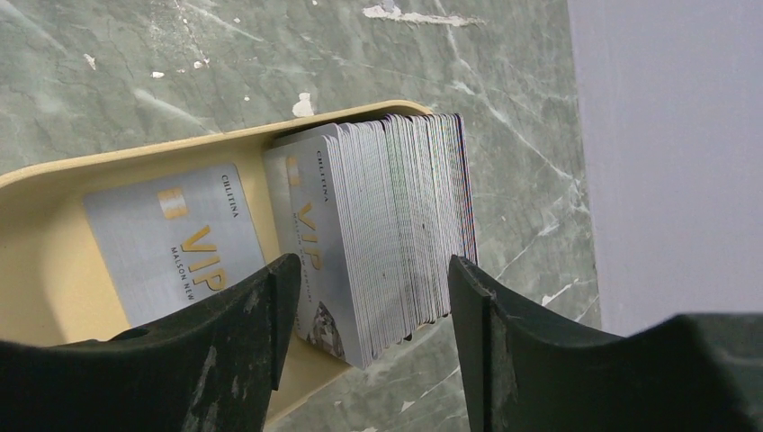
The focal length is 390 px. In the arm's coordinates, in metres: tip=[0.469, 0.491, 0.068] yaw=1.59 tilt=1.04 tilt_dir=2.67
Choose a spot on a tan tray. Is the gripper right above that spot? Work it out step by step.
Tan tray: pixel (59, 301)
Spot straight below the gripper: (373, 263)
Gap right in the image ≈ -0.094 m
Gap up in the image ≈ -0.011 m
Image right, in the arm's axes = (cos(yaw), sin(yaw)) = (cos(1.59), sin(1.59)) = (-0.019, 1.000)
Image up, in the arm's axes = (-sin(yaw), cos(yaw)) = (-1.000, -0.019)
Move = gap right · image right + gap up · image up = -0.094 · (-0.019, 1.000) + (-0.011) · (-1.000, -0.019) = (0.013, -0.094) m
Target = tip + move = (0.469, 0.491) + (0.013, -0.094) = (0.482, 0.397) m
Length of the move = √(0.013² + (-0.094)²) = 0.095 m
Lined up (within 0.02 m)? 0.095 ≥ 0.02, so no
